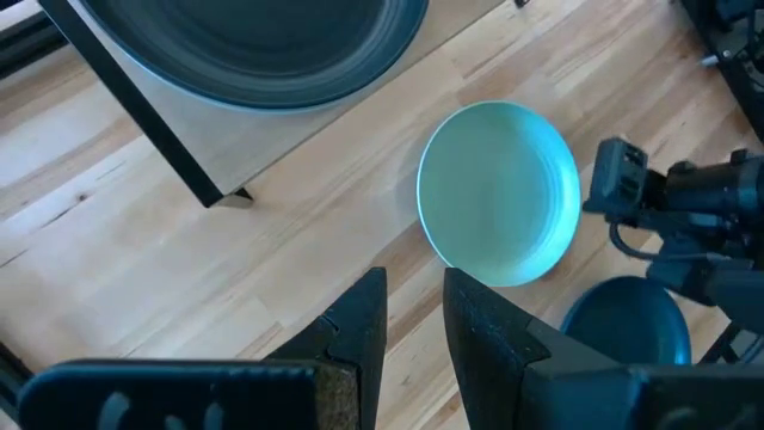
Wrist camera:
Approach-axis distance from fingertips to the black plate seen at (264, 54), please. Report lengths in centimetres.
about 13.4 cm
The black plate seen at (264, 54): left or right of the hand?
left
